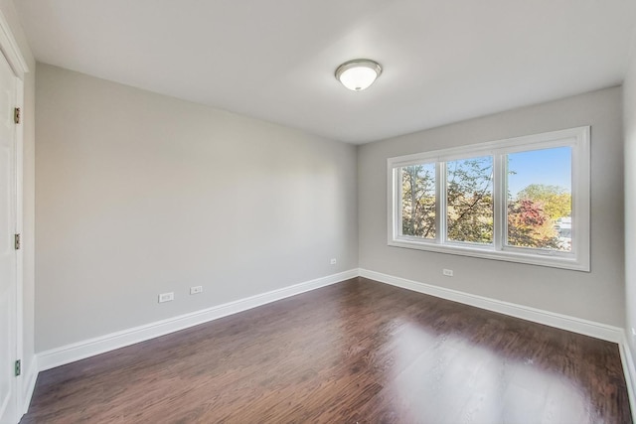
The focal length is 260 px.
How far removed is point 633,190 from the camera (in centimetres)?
201

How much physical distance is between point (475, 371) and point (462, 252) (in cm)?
189

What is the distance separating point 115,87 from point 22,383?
2500 mm

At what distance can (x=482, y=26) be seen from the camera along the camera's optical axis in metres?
1.78

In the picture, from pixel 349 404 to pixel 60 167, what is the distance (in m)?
3.07

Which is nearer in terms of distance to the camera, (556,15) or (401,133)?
(556,15)

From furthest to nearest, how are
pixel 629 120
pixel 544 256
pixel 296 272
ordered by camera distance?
1. pixel 296 272
2. pixel 544 256
3. pixel 629 120

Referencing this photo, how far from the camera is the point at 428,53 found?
208cm

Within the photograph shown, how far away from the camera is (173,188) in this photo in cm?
291

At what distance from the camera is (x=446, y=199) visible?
13.3ft

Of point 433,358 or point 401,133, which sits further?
point 401,133

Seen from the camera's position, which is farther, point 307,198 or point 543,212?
point 307,198

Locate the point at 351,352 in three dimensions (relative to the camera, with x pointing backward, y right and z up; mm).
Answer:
(-2506, 319, -1343)

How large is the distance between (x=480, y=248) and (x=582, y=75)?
2175mm

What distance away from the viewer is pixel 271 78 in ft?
8.21

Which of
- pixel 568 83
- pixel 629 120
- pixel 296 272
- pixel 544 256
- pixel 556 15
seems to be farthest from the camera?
pixel 296 272

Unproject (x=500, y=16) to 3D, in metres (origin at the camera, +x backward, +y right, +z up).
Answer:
(-1.69, 1.18, 1.26)

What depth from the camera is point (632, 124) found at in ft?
6.63

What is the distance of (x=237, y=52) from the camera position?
2072mm

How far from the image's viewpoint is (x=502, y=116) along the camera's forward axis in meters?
3.37

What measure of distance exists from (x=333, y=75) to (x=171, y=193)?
2109mm

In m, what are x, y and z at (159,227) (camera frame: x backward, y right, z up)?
(-2.81, -1.71, -0.17)

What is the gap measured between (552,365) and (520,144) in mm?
2434
